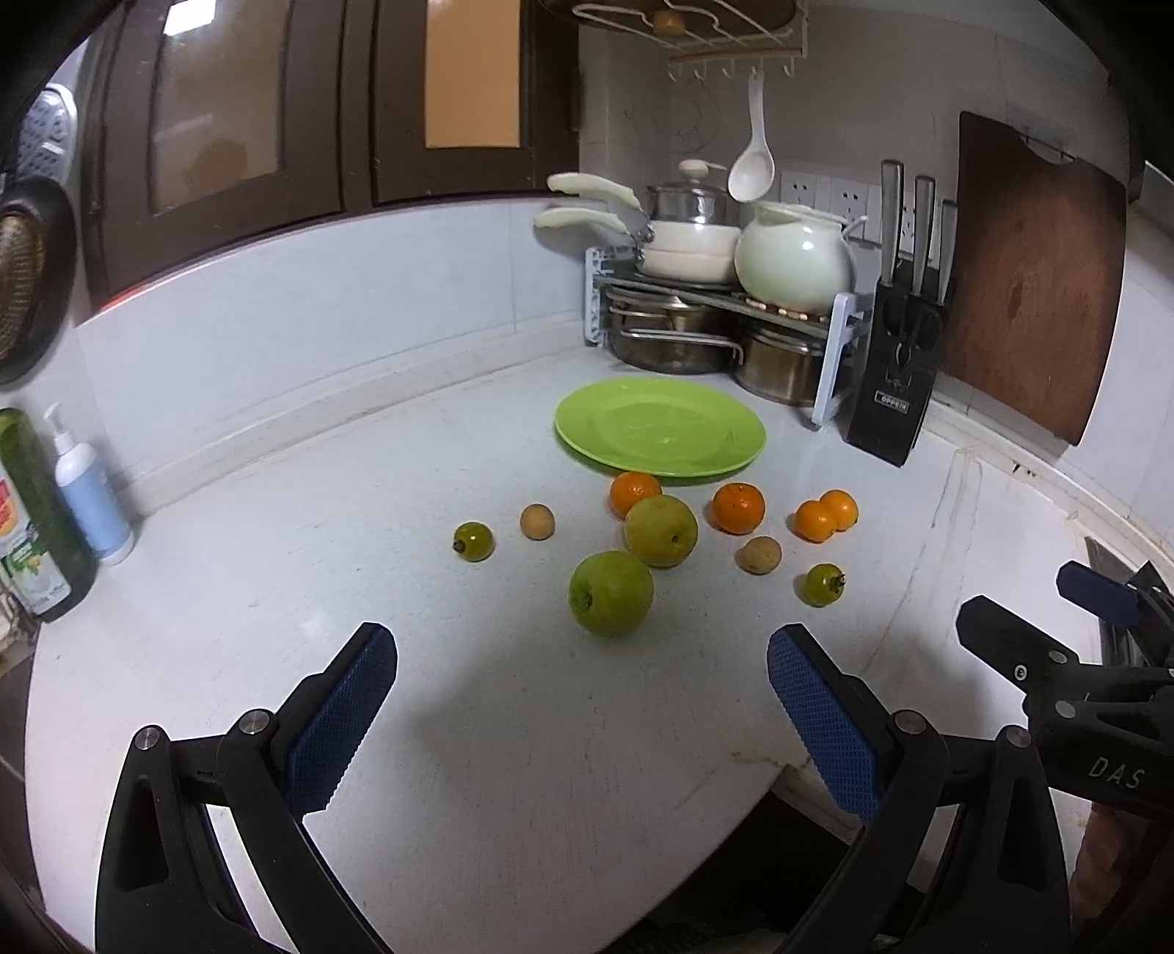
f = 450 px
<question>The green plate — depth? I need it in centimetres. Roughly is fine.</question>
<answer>48cm</answer>
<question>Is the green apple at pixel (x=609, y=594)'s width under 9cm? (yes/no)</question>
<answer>yes</answer>
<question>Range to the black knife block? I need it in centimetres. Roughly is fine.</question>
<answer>36cm</answer>
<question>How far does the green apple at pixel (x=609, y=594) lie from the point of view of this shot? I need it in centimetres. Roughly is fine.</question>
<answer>24cm</answer>
